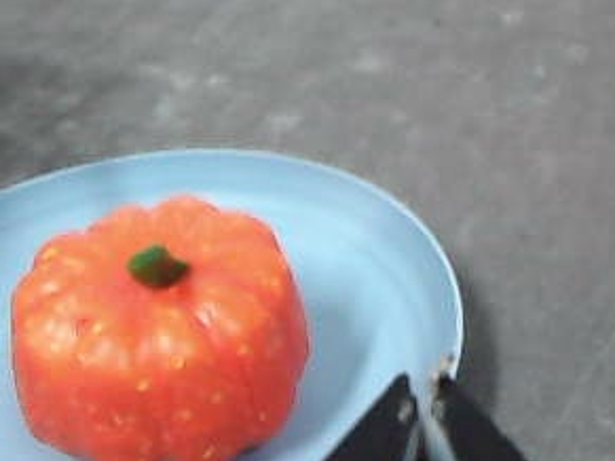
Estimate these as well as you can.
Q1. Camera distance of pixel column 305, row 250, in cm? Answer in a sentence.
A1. The z-distance from the camera to pixel column 305, row 250 is 34.4 centimeters.

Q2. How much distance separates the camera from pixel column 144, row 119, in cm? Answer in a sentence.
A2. Measured from the camera, pixel column 144, row 119 is 44.8 centimeters away.

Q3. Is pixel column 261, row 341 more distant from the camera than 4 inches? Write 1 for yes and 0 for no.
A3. 1

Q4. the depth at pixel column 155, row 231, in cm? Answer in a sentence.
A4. The z-distance from the camera to pixel column 155, row 231 is 27.4 centimeters.

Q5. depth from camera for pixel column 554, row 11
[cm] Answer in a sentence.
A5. From the viewpoint of this photo, pixel column 554, row 11 is 49.6 centimeters away.

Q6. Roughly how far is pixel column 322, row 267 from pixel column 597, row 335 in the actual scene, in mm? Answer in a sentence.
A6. The vector from pixel column 322, row 267 to pixel column 597, row 335 has a length of 98 millimeters.

